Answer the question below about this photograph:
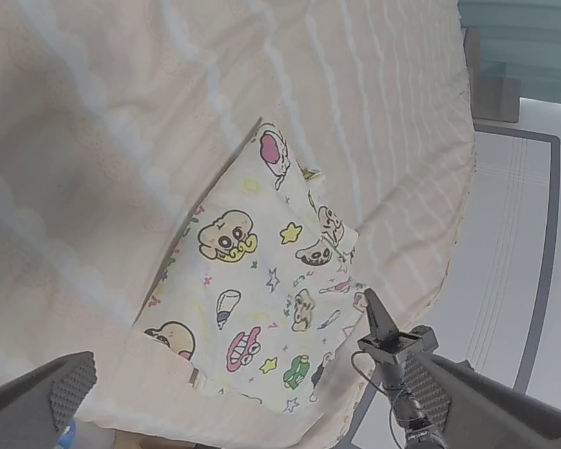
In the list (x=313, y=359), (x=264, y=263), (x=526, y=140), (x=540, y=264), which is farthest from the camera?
(x=526, y=140)

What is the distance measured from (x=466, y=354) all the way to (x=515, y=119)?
1.10m

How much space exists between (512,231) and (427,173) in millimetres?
617

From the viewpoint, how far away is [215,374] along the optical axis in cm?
27.2

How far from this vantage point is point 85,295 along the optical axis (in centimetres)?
18.6

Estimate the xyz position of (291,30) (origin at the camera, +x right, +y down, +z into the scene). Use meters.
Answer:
(0.013, -0.180, 0.283)

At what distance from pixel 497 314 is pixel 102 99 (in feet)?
3.95

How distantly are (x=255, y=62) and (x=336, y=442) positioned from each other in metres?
0.97

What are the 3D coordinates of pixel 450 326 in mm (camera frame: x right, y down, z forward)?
(552, 335, 1018)

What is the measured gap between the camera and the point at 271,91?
0.28m

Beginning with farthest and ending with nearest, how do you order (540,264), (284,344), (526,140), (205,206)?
1. (526,140)
2. (540,264)
3. (284,344)
4. (205,206)

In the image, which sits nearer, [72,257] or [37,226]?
[37,226]

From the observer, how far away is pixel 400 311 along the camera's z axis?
2.608ft

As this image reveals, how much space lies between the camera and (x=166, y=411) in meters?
0.28

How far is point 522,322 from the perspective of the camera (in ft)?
3.07

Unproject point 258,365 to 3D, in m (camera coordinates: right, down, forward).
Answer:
(-0.021, 0.142, 0.325)

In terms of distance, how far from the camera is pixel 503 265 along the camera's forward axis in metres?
1.06

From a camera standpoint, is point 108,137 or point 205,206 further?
point 205,206

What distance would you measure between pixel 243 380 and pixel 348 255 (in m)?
0.20

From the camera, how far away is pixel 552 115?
52.16 inches

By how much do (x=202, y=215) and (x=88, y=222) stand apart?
0.08 m

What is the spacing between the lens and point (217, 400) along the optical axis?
34.3 centimetres

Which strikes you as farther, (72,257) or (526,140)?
(526,140)
